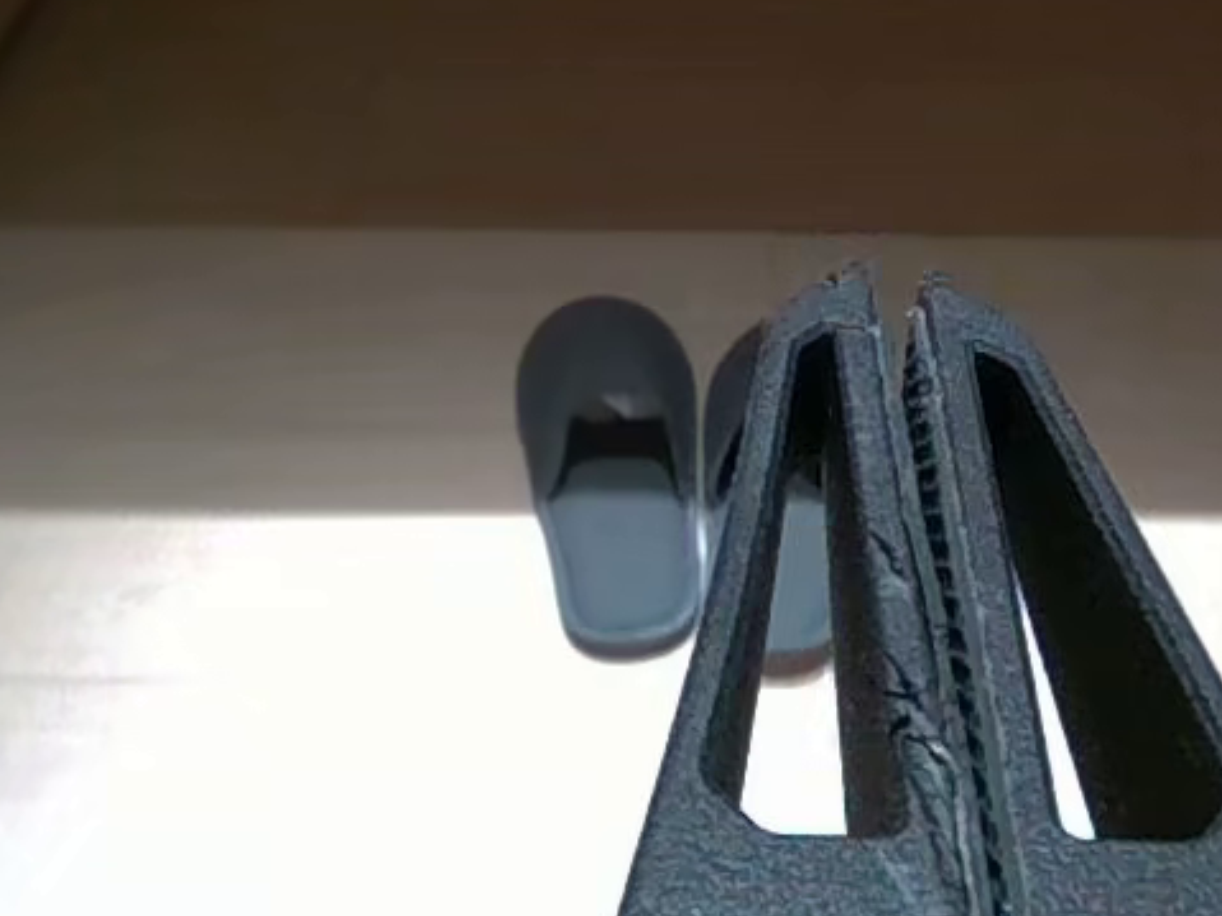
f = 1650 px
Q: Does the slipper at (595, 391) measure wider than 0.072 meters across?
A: Yes.
